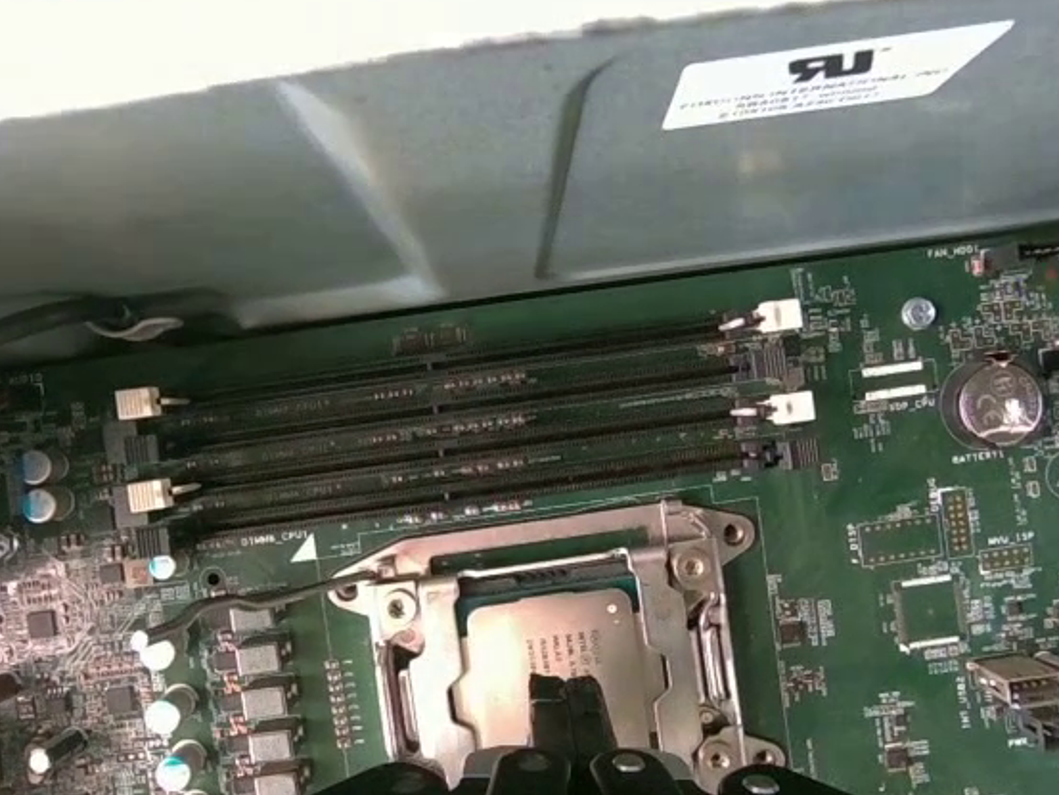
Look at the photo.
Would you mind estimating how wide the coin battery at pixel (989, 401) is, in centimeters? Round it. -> 2 cm
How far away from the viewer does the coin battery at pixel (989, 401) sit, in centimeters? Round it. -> 18 cm
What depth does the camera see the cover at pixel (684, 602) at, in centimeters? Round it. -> 18 cm
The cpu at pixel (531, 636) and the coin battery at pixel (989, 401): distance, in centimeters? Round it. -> 12 cm
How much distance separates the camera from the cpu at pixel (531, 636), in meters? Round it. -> 0.17 m
